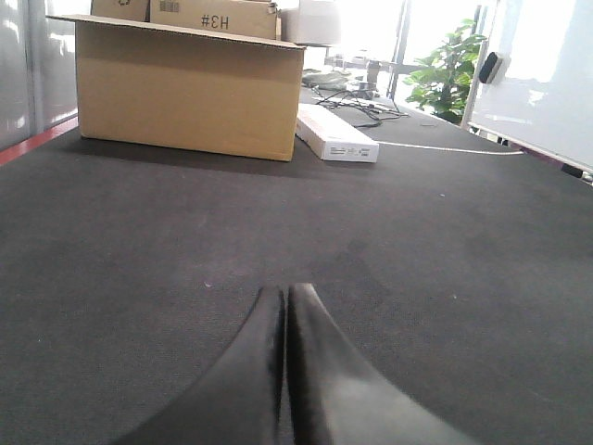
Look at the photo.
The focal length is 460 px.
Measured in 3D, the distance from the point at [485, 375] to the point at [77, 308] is 36.4 centimeters.
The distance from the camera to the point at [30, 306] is 41.1 centimeters.
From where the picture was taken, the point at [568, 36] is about 133.2 centimeters away.
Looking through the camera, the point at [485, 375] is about 39.7 centimeters away.
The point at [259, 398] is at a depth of 6.9 centimeters.
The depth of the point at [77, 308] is 41.6 centimeters.
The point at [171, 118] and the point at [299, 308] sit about 91.2 centimeters from each other.
